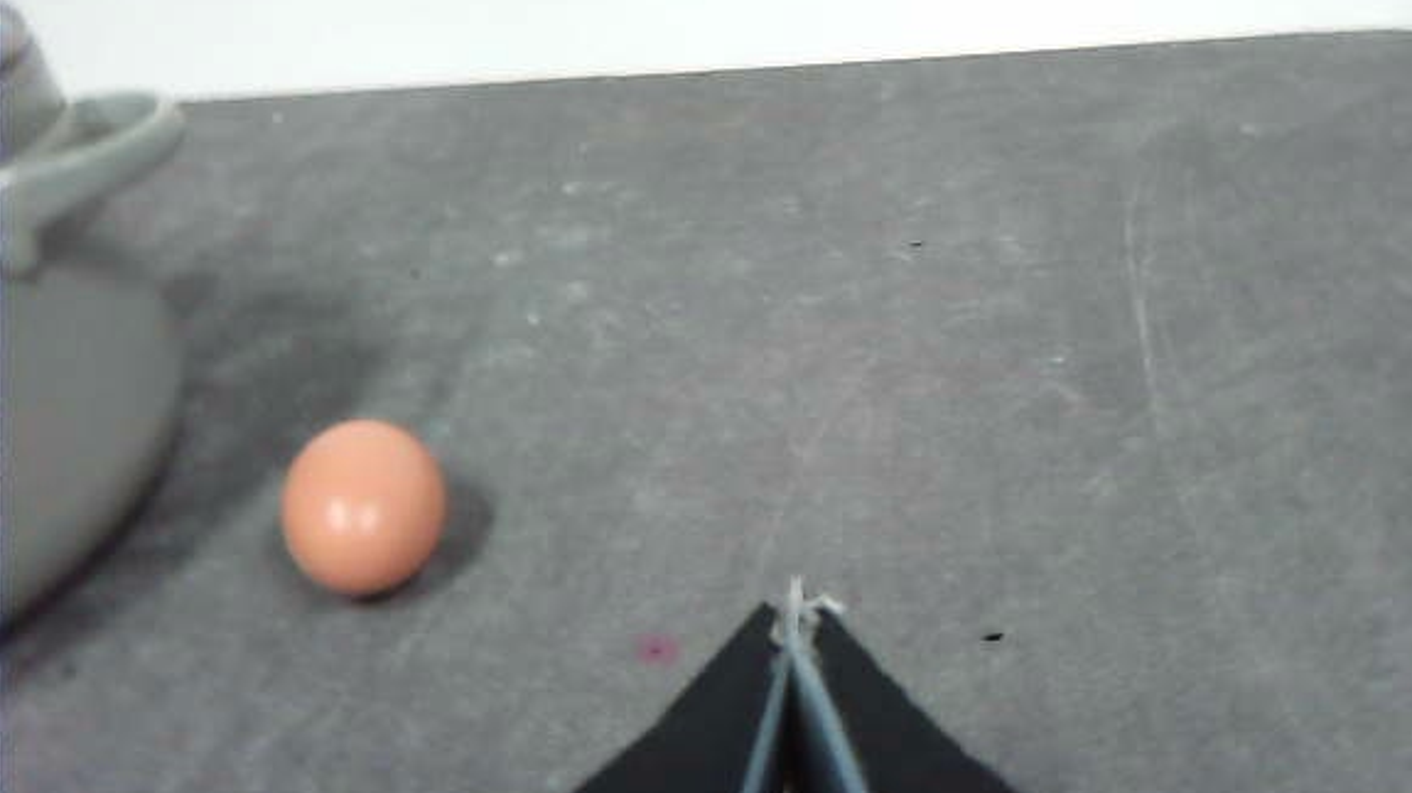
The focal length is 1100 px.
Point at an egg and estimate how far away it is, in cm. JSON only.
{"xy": [362, 509], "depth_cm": 29.8}
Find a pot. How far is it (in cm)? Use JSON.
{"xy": [72, 394], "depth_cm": 30.0}
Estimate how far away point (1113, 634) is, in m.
0.286
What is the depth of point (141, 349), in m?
0.329
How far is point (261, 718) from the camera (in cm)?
28.0
